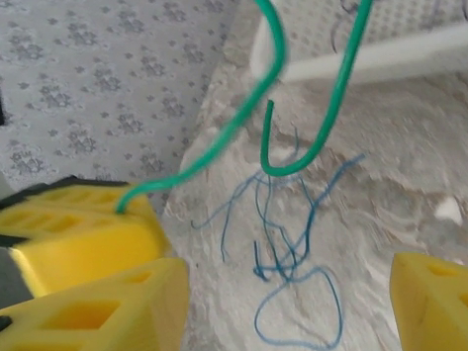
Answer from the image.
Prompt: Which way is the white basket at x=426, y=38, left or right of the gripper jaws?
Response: Right.

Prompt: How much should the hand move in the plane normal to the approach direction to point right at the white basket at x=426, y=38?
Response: 7.8 cm right / 2.6 cm up.

